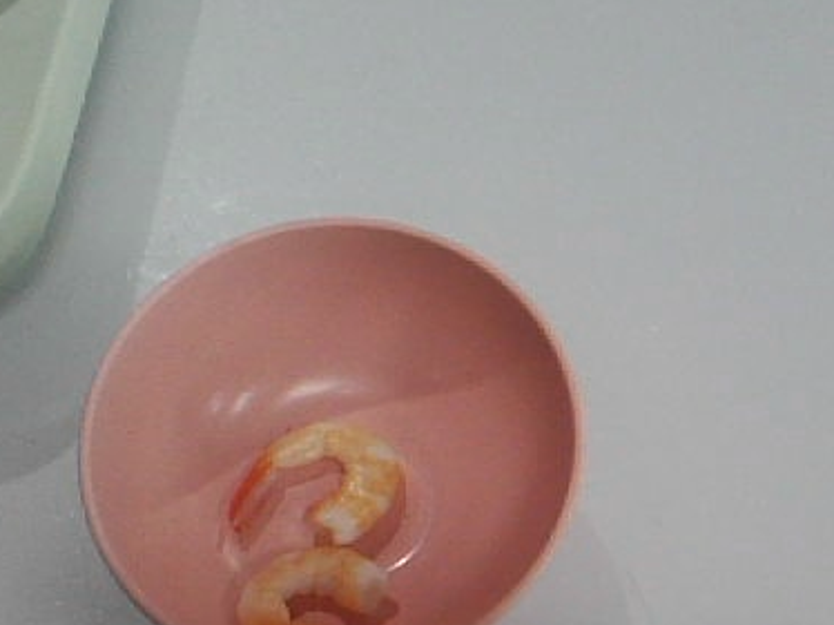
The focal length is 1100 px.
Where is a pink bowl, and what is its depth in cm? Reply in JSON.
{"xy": [360, 322], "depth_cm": 34.3}
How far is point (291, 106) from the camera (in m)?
0.420
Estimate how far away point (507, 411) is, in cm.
32.8
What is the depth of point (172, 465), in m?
0.326
